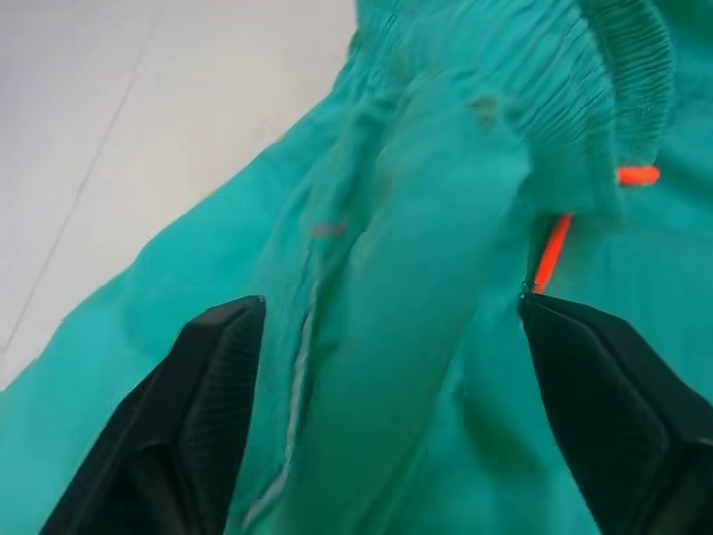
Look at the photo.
In terms of depth, which comes first from the camera: the spot at pixel (21, 298) or the spot at pixel (88, 168)? -> the spot at pixel (21, 298)
From the camera, how far is the spot at pixel (692, 415) (centimetres)? -> 6.0 cm
how far away is the spot at pixel (693, 399) from the camera in this shot
Answer in centimetres. -> 6.3 cm
how far behind the spot at pixel (670, 461), depth-wise, is the spot at pixel (535, 327) (centimetres)? -> 3.5 cm
Looking at this photo, what's the depth of the spot at pixel (538, 315) (centimetres)? -> 9.3 cm
From the spot at pixel (88, 168), how far is the spot at pixel (693, 399) (centimetres)? -> 33.1 cm
How far are the spot at pixel (692, 415) and the spot at pixel (670, 461) from each other (centimetres)? -> 0.7 cm
Determine the distance from the spot at pixel (538, 315) to the spot at pixel (21, 298). Answer in centimetres. -> 25.8 cm
